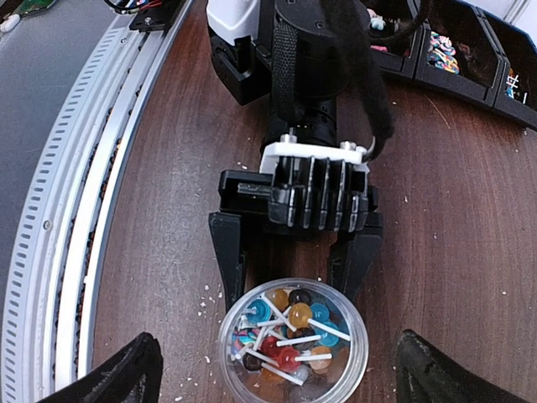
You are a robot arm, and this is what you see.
For the tool tip to get to the black three-part tray at [491, 48], move it twenty-eight centimetres to the right, sixteen centimetres up and twenty-five centimetres forward.
